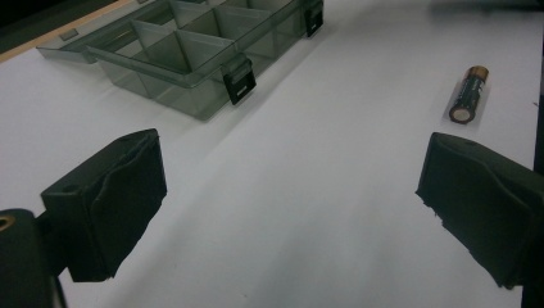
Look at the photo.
Relative to the camera, the spot at pixel (326,188) sits at a depth of 15.9 cm.
The 3D distance between the spot at pixel (326,188) and the spot at pixel (229,254) comes to 6.4 cm.
The depth at the spot at pixel (268,220) is 15.0 cm.
The spot at pixel (398,149) has a depth from the camera of 17.1 cm.
Along the camera's viewing axis, the spot at pixel (78,247) is 6.5 cm out.
In the depth comparison of the spot at pixel (148,36) and the spot at pixel (306,143), the closer one is the spot at pixel (306,143).
The distance from the spot at pixel (268,220) to the spot at pixel (306,143) is 6.0 cm.
